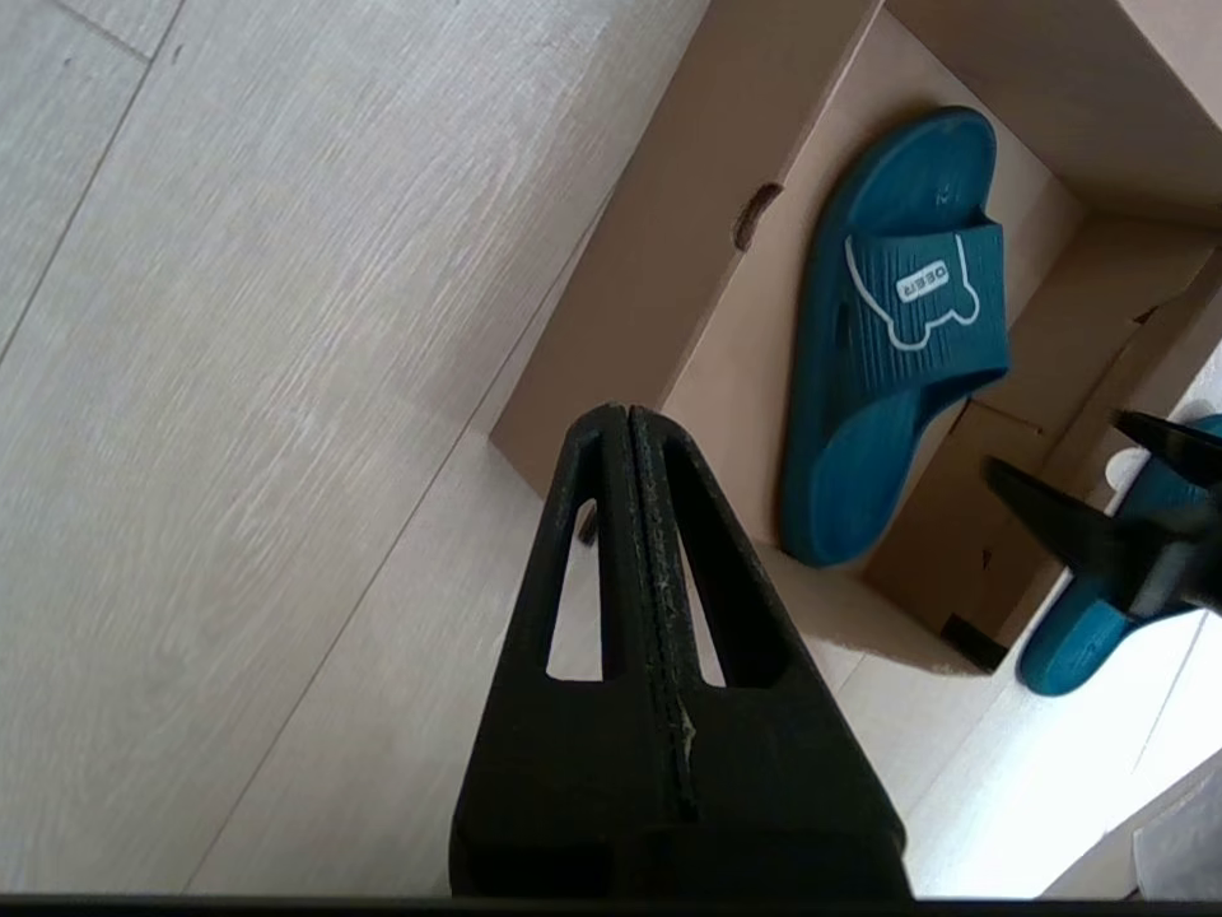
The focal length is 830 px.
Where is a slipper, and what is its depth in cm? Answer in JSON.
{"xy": [901, 316], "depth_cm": 45.2}
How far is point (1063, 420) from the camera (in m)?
0.504
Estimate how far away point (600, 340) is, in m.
0.376
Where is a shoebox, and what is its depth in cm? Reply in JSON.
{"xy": [1172, 106], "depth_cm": 41.5}
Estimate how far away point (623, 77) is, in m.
0.384
